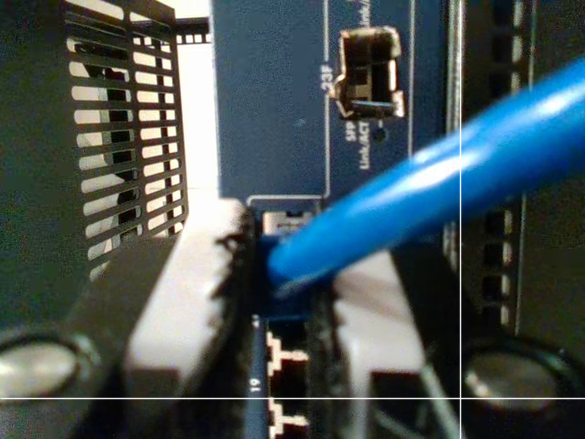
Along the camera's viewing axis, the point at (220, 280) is 78 mm out.
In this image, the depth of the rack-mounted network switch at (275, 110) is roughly 108 mm.
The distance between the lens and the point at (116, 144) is 384 mm.
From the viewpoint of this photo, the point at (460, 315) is 72 mm away.
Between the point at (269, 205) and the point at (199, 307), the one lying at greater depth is the point at (269, 205).
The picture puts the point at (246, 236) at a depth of 91 mm.
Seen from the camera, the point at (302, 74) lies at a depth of 106 mm.
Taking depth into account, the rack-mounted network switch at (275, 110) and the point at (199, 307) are 49 mm apart.
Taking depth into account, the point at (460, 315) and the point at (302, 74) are 56 mm apart.
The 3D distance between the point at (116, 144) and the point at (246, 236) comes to 319 mm.
